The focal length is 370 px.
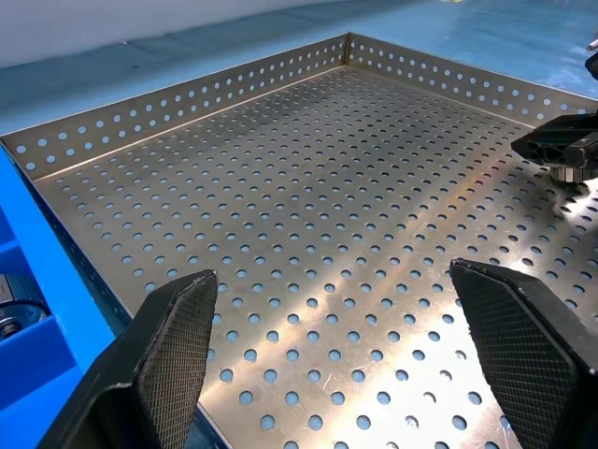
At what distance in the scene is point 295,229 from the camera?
11.29 inches

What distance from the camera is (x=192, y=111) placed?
0.396m

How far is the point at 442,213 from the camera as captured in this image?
0.301 m

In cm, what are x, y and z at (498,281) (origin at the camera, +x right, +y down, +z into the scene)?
(4.4, 1.2, 8.2)

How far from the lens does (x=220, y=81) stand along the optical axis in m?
0.405

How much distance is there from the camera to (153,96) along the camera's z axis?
36.2 cm

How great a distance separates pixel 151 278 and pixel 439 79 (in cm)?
39.5

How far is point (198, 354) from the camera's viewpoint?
0.088m

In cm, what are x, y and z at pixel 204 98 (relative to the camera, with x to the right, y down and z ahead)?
(-10.3, -13.8, 39.9)

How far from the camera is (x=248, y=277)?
0.253m

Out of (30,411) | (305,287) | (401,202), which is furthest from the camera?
(401,202)

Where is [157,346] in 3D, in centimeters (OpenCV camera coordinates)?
(-2.5, 2.1, 6.6)

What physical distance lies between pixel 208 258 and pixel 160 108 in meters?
0.194

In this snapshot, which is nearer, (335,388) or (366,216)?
(335,388)

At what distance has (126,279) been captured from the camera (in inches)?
9.88

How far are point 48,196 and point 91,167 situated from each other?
0.046 meters

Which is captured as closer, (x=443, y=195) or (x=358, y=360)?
(x=358, y=360)

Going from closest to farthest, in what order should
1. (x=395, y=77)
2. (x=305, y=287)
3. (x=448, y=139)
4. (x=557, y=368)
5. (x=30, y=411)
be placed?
(x=557, y=368), (x=30, y=411), (x=305, y=287), (x=448, y=139), (x=395, y=77)

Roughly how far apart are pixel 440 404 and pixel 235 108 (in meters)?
0.351

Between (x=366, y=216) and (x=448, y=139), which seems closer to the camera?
(x=366, y=216)

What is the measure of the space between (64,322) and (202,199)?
17.9cm

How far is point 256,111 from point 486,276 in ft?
1.208

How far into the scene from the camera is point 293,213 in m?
0.300
